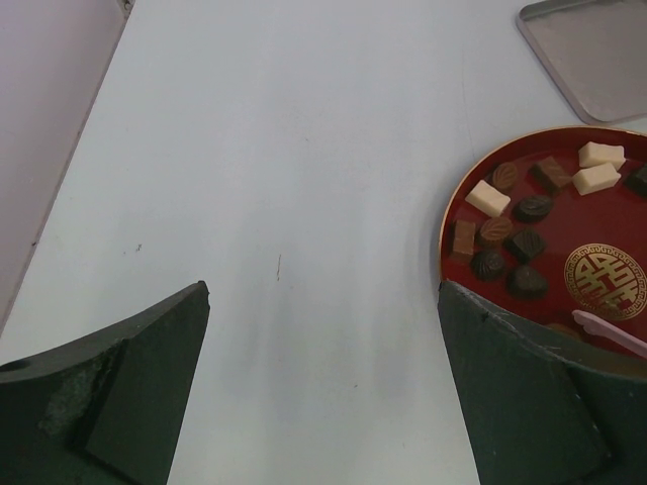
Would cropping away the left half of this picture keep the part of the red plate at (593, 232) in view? yes
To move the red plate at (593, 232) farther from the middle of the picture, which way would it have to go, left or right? right
